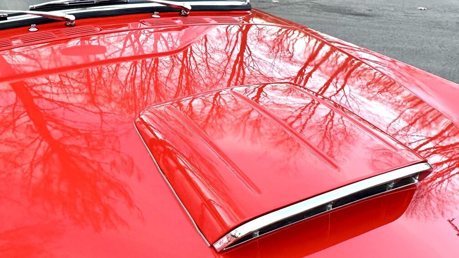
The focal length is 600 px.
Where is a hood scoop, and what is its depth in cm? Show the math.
Position in the image: (270, 159)
Edge pixels: (150, 152), (429, 167)
Size in the image = sqrt((429 - 150)^2 + (167 - 152)^2) = 279 px
Real size ≈ 59.8 cm
Distance = focal length * real size / size in the image = 600 * 59.8 / 279 = 128.6 cm
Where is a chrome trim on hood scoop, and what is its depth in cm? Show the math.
Position in the image: (322, 205)
Edge pixels: (213, 245), (431, 166)
Size in the image = sqrt((431 - 213)^2 + (245 - 166)^2) = 232 px
Real size ≈ 45.6 cm
Distance = focal length * real size / size in the image = 600 * 45.6 / 232 = 117.9 cm
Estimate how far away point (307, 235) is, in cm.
115.8
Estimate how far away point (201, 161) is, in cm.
127.4
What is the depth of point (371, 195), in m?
1.242
